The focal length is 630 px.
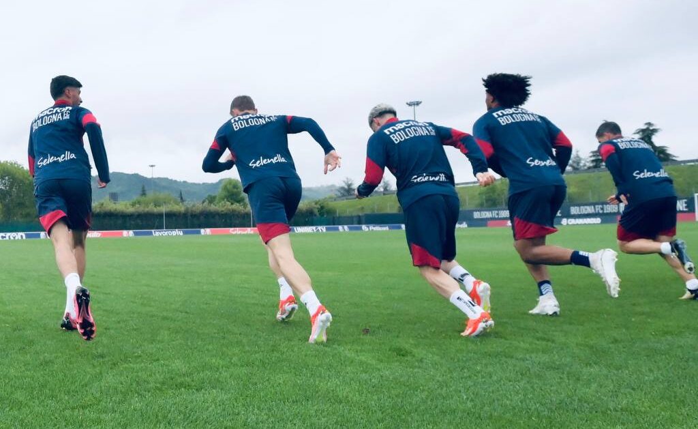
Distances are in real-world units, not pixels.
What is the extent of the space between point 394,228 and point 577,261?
53051 millimetres

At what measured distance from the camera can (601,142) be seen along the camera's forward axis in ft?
23.4

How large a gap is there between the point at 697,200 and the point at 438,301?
44079 mm

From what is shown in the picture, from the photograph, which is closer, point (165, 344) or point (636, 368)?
point (636, 368)

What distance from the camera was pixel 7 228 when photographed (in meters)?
56.3

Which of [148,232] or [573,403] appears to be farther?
[148,232]

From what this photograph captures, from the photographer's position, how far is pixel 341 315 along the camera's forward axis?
5.83m

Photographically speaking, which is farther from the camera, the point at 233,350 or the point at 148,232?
the point at 148,232

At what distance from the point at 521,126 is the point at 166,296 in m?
4.38

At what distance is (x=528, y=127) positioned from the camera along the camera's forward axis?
576 cm

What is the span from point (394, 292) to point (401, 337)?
3080 mm

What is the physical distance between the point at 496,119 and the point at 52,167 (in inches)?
152

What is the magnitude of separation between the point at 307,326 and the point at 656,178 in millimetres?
4208

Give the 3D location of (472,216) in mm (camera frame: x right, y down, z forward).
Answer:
(11757, 195, 60156)

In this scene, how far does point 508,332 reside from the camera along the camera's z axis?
4.75 m

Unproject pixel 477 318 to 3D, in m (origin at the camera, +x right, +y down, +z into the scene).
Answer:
(0.92, 0.75, 4.52)

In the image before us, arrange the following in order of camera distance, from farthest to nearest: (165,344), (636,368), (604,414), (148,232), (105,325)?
(148,232)
(105,325)
(165,344)
(636,368)
(604,414)

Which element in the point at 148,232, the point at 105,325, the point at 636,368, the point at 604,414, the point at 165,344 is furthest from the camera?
the point at 148,232

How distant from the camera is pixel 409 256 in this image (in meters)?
15.1

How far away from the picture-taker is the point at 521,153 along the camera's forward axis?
18.7ft

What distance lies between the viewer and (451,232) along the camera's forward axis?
5285 mm

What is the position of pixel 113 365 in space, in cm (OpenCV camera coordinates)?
(-140, 90, 374)

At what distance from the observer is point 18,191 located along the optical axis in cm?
7806
